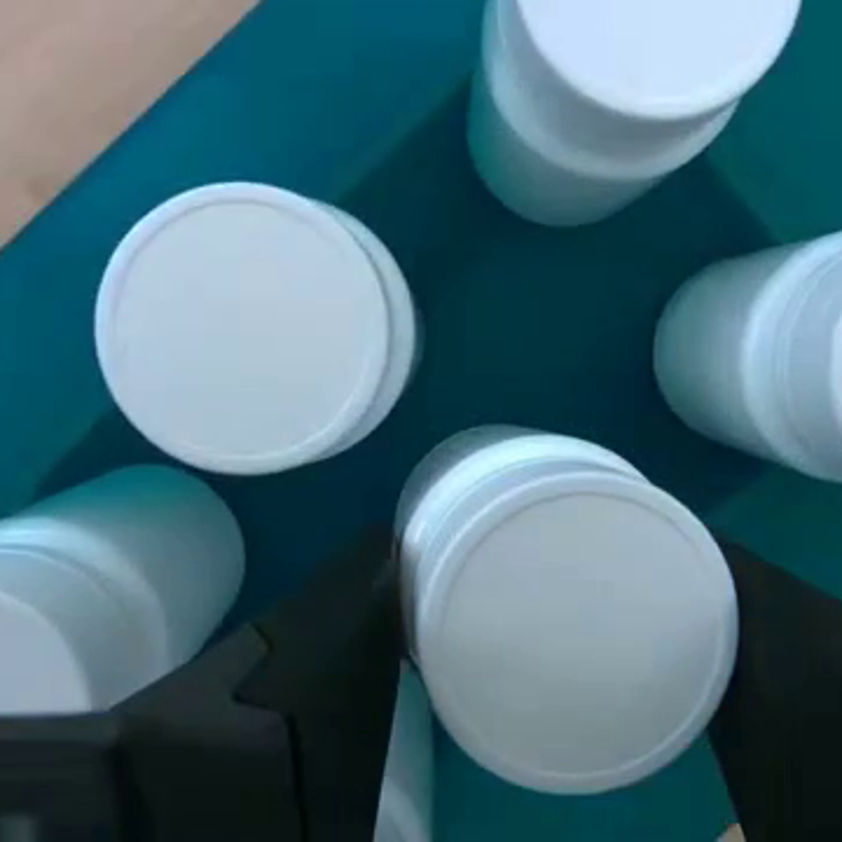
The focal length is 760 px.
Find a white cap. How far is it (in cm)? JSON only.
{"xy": [244, 328], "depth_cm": 9.0}
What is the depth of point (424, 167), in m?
0.157
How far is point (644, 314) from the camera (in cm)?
16.4
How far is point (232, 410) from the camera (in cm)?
9.1
